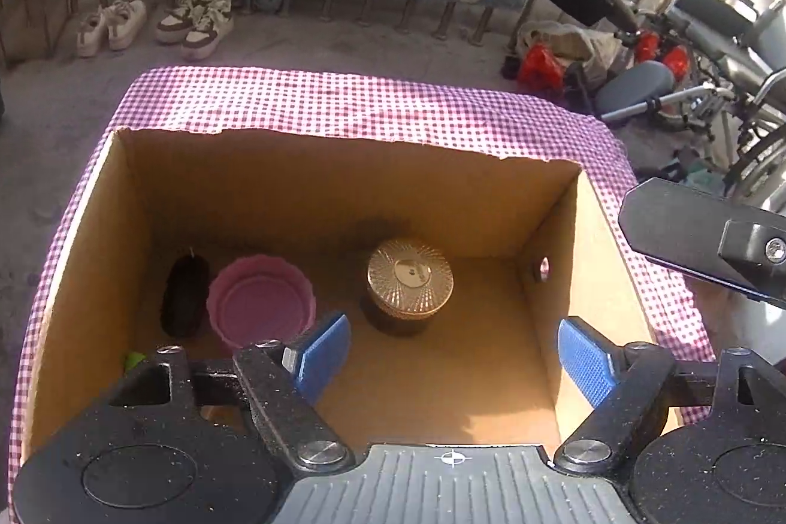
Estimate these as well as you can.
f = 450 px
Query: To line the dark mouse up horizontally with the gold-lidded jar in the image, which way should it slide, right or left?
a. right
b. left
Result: a.
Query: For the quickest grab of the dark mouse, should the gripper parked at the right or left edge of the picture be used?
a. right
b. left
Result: b.
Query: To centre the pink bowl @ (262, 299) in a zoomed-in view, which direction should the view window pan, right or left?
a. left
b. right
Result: a.
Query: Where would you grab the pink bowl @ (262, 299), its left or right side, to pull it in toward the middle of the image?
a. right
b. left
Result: a.
